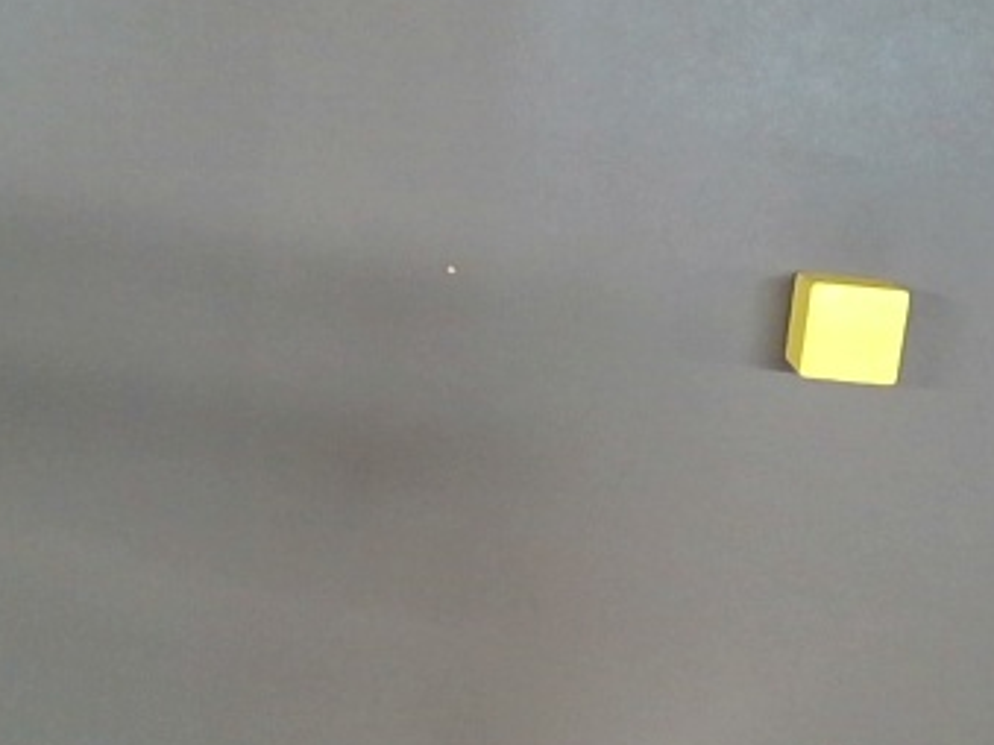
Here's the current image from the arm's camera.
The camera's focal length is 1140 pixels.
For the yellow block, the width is 5.7 cm.
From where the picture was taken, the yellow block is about 57.5 cm away.
